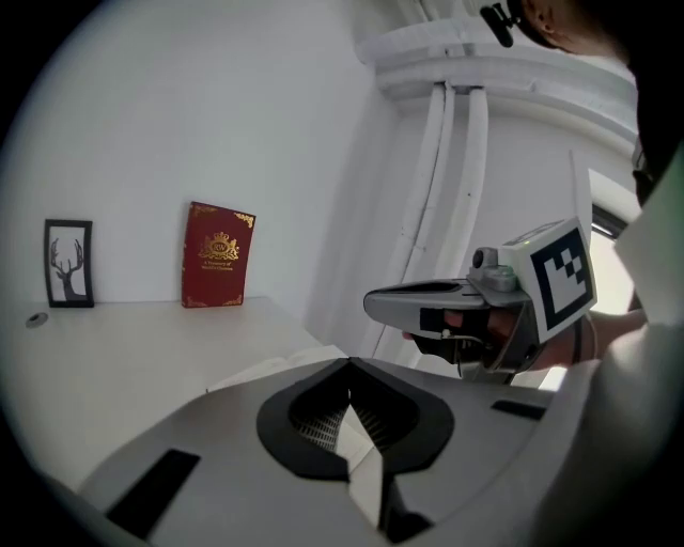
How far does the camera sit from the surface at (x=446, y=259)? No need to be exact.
approx. 52 cm

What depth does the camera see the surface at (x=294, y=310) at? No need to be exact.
approx. 69 cm

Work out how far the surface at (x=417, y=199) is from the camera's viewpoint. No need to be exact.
approx. 58 cm

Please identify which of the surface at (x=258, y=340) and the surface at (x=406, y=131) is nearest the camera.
the surface at (x=258, y=340)

